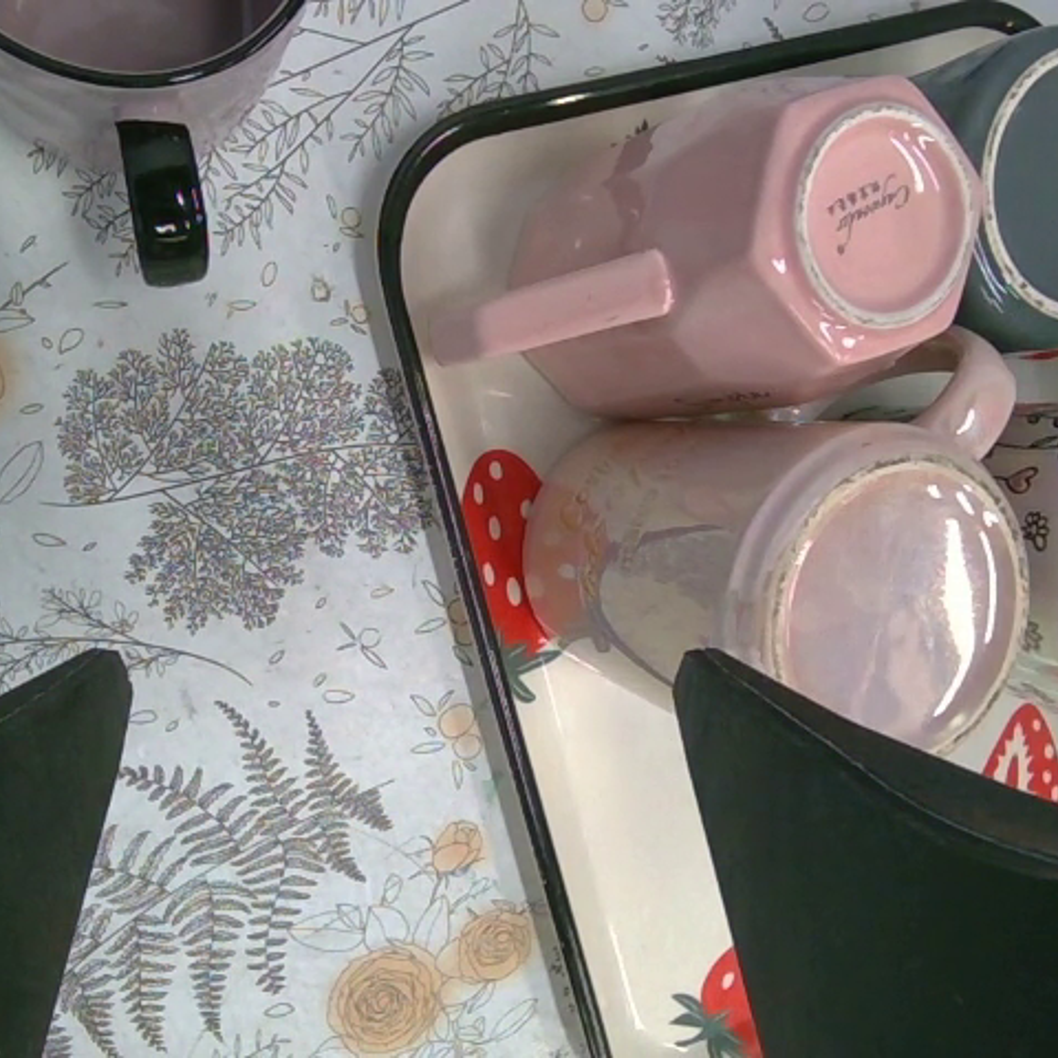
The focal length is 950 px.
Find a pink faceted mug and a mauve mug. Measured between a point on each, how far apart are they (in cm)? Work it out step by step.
Pink faceted mug: at (737, 270), depth ≈ 20.2 cm
Mauve mug: at (122, 78), depth ≈ 18.3 cm
Difference across the image ≈ 13.0 cm
Depth difference = 20.2 − 18.3 = 1.9 cm
Distance = √(difference across the image² + depth difference²) = √(13.0² + 1.9²) = 13.1 cm
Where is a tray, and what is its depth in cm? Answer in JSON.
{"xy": [594, 748], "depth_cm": 32.3}
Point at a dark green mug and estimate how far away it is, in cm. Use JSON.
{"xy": [1056, 109], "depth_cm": 24.2}
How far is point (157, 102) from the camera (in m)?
0.189
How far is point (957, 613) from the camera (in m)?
0.217
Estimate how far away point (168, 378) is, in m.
0.274
